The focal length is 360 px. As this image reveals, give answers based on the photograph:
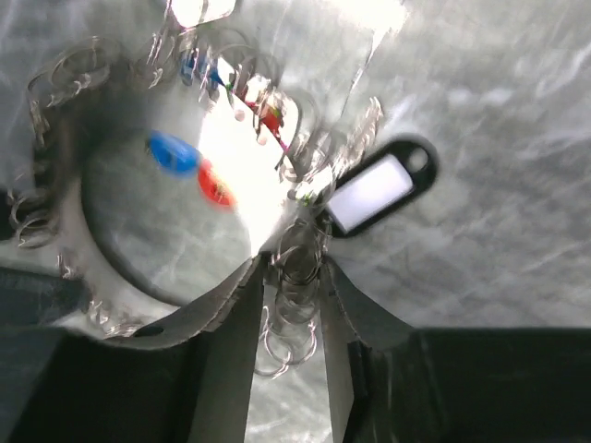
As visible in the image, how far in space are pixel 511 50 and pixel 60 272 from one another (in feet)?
0.741

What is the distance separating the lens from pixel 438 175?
0.125 metres

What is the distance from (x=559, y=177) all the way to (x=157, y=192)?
6.12 inches

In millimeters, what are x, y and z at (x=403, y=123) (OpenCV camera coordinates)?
(34, -33, 122)

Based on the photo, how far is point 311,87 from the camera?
0.416ft

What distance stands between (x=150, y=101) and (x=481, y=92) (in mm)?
124

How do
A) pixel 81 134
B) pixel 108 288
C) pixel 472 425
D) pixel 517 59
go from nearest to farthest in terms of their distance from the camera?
pixel 472 425
pixel 517 59
pixel 81 134
pixel 108 288

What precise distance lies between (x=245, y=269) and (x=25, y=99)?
5.46 inches

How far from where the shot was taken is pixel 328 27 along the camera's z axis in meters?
0.118

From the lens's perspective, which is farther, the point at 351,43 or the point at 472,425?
the point at 351,43

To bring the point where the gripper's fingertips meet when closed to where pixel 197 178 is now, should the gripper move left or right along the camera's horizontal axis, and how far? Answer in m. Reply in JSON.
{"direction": "left", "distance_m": 0.040}

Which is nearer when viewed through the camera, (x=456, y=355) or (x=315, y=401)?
(x=456, y=355)

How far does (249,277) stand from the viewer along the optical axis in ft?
0.386

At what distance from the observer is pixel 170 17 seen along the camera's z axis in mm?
133

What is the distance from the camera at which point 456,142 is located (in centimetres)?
11.9

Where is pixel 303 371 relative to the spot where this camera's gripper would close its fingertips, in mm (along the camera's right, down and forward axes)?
(6, 56, 27)

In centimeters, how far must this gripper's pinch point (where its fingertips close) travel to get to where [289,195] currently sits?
2.9

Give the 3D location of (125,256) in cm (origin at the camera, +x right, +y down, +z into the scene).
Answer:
(-9.1, 1.9, 18.5)

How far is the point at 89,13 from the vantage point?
0.143 meters

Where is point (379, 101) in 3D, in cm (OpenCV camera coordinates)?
(2.6, -4.0, 12.2)

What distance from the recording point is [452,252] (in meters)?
0.133

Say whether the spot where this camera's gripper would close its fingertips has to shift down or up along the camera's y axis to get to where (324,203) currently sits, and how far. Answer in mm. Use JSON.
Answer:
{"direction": "up", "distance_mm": 25}

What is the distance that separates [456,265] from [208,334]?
98mm

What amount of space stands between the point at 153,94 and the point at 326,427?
0.585 feet

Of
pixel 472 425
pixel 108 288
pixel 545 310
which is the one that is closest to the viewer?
pixel 472 425

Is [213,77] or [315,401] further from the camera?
[315,401]

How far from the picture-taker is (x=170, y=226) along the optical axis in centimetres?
16.9
